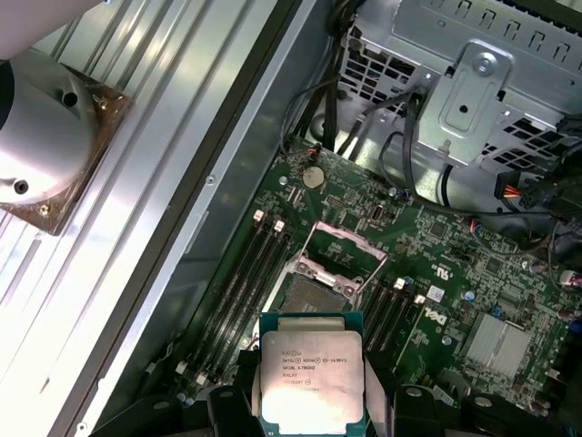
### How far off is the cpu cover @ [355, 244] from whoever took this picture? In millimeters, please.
328mm.

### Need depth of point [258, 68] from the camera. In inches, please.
7.5in.

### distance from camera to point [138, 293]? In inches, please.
7.1in.

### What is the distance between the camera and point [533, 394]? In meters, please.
0.312m.

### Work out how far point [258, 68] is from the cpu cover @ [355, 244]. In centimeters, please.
18.7cm.

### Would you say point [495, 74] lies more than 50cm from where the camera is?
No.

